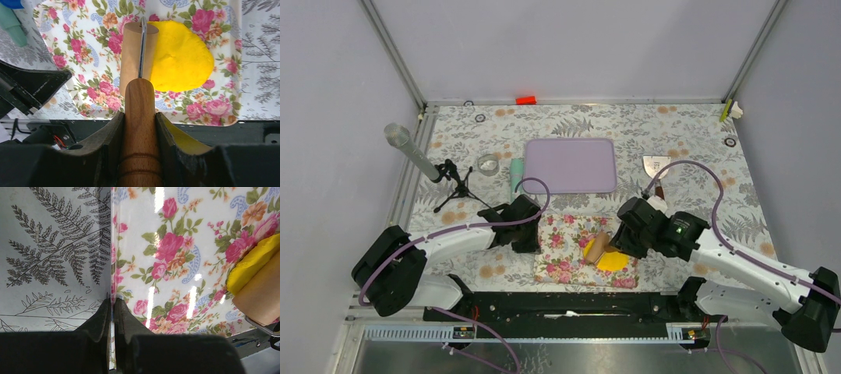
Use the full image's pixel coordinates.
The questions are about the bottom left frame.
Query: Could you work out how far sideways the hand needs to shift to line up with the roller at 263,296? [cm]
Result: Right by 14.8 centimeters
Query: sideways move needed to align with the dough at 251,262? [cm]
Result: Right by 13.9 centimeters
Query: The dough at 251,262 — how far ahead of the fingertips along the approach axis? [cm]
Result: 4.2 centimeters
